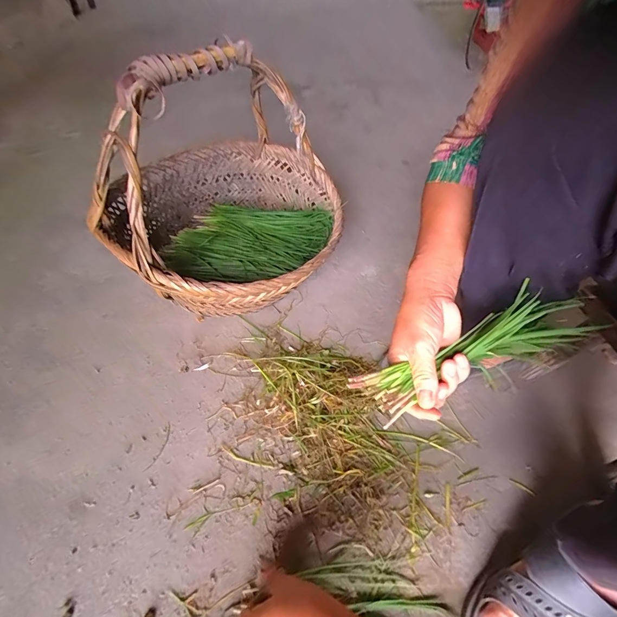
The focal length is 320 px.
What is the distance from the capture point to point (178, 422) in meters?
0.507

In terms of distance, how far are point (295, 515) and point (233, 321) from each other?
0.337 m

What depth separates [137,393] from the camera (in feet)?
1.761

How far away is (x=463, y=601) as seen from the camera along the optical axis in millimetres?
372

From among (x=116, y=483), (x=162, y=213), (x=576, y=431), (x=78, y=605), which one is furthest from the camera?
(x=162, y=213)

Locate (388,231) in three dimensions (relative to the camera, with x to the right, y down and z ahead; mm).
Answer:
(206, -199, 833)

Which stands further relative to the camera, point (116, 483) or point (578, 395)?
point (578, 395)

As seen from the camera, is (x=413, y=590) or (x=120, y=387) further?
(x=120, y=387)

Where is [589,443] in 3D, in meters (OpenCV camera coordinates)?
(0.427, 0.205, 0.492)

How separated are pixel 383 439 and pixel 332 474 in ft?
0.300

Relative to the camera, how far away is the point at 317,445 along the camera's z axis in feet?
1.555

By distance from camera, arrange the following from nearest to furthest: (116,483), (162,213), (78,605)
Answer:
(78,605)
(116,483)
(162,213)

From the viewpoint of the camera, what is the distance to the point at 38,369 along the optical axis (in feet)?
1.847

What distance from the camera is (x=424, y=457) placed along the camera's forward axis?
47.0 centimetres

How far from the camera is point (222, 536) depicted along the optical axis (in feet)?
1.359

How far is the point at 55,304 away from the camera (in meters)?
0.657

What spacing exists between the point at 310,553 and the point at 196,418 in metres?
0.247

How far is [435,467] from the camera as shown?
1.519 feet

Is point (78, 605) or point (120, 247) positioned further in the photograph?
point (120, 247)

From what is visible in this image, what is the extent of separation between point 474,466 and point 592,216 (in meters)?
0.372

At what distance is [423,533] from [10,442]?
60.9 centimetres

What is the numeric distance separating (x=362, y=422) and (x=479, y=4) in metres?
1.602

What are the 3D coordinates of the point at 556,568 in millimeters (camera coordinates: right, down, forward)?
(264, 276, 344)
